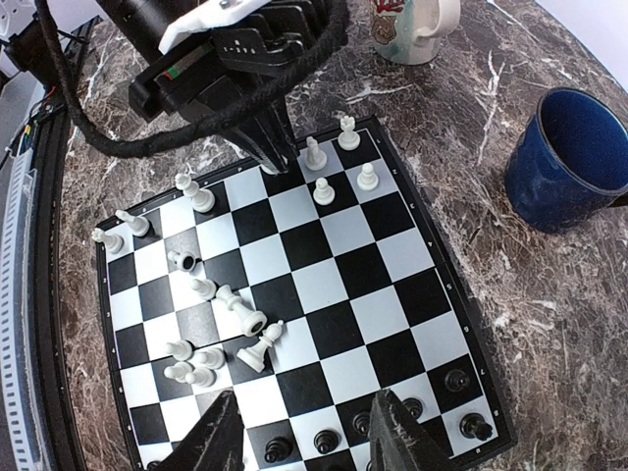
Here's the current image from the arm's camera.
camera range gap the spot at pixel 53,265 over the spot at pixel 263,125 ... 10.4 cm.
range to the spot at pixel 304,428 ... 19.6 cm.
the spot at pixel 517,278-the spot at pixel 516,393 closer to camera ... The spot at pixel 516,393.
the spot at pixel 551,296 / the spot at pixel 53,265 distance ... 47.6 cm.
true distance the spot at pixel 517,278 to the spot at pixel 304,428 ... 19.0 cm.
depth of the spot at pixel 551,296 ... 21.1 cm.
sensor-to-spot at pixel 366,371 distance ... 20.4 cm.
